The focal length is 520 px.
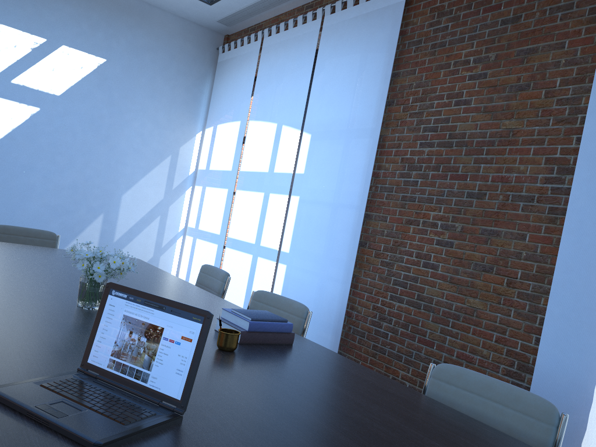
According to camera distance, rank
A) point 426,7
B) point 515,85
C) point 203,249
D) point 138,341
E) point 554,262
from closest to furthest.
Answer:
point 138,341, point 554,262, point 515,85, point 426,7, point 203,249

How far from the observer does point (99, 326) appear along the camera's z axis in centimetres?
149

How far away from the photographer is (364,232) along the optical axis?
4783 millimetres

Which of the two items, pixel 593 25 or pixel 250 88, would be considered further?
pixel 250 88

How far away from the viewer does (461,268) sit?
12.8ft

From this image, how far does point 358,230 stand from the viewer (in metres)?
4.74

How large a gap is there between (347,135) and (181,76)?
354 centimetres

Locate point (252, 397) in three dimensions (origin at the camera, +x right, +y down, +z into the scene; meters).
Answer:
(-0.14, 0.47, 1.58)

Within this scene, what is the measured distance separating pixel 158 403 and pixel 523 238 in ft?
9.63

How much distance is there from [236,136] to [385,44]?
8.83 feet

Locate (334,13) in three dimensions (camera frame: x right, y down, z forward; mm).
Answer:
(393, -2457, 5485)

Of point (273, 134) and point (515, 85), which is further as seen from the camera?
point (273, 134)

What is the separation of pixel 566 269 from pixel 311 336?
2541 mm

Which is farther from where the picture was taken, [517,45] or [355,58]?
[355,58]

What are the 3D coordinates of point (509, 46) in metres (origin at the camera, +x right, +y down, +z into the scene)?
(1.56, -1.46, 3.81)

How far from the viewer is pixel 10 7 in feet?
20.3

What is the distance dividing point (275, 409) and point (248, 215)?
4.95 metres

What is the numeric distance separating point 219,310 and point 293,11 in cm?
474

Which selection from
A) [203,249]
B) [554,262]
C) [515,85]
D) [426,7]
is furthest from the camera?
[203,249]

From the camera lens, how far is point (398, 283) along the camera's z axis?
4370 mm

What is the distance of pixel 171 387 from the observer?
4.40 ft

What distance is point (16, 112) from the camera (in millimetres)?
6355

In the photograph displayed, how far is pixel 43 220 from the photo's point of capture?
6.69 meters
